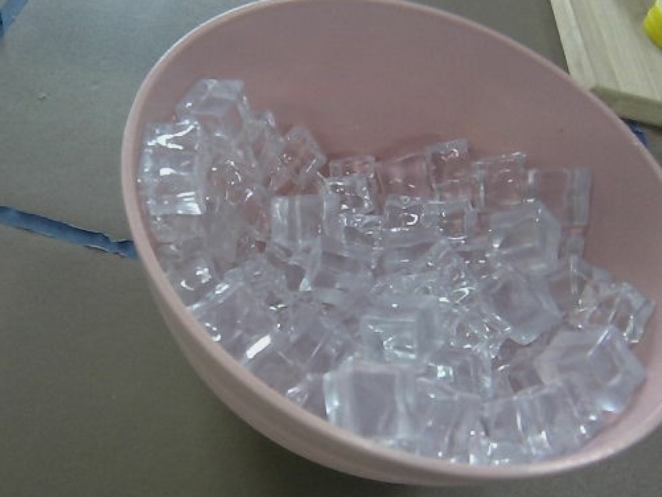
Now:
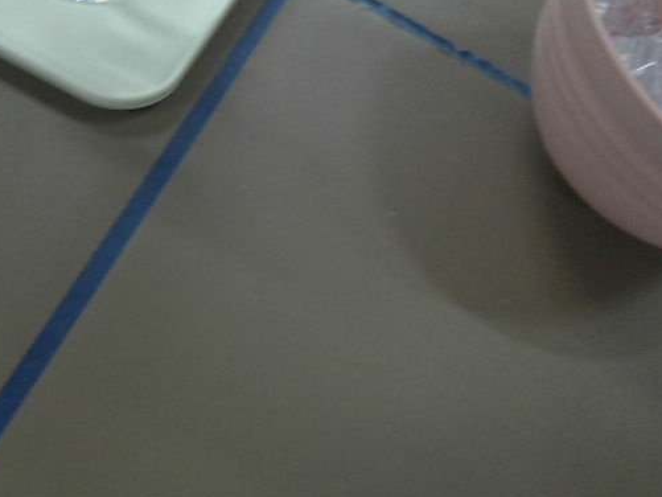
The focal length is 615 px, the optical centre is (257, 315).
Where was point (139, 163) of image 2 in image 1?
out of view
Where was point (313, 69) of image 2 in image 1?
out of view
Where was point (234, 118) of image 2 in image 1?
out of view
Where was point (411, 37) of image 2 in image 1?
[50, 241]
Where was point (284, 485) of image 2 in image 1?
out of view
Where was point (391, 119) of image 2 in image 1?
[21, 364]
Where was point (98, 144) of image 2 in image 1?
out of view
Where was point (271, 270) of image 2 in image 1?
out of view
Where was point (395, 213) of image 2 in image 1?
out of view
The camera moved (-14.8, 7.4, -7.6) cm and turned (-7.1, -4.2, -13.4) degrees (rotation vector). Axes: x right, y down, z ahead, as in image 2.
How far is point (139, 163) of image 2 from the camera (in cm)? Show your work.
Match in image 1: out of view, so can't triangulate
Depth ≈ 28.9 cm
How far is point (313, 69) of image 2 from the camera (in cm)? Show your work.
Match in image 1: out of view, so can't triangulate
Depth ≈ 33.0 cm
